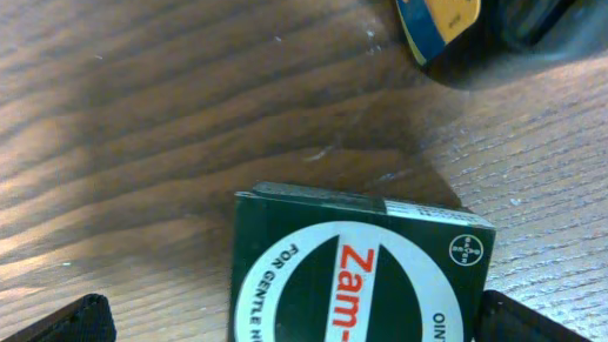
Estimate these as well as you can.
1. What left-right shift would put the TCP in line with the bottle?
Right 35 millimetres.
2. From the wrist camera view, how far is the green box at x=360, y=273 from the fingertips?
22 millimetres.
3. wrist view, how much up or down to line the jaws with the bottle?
Up 68 millimetres.
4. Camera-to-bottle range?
60 millimetres.
